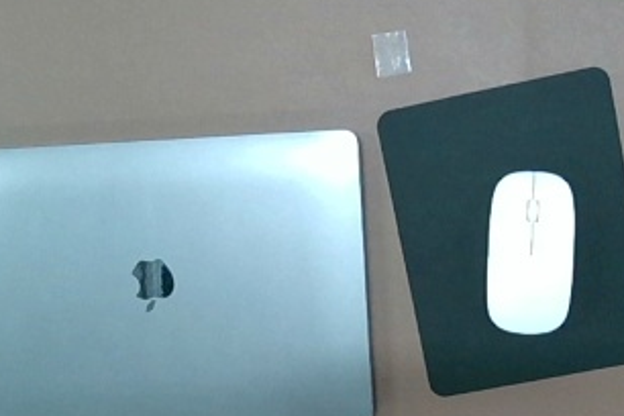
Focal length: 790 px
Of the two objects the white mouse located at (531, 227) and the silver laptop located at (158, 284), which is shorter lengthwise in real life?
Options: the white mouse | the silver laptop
the white mouse
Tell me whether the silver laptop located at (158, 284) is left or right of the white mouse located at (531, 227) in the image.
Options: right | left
left
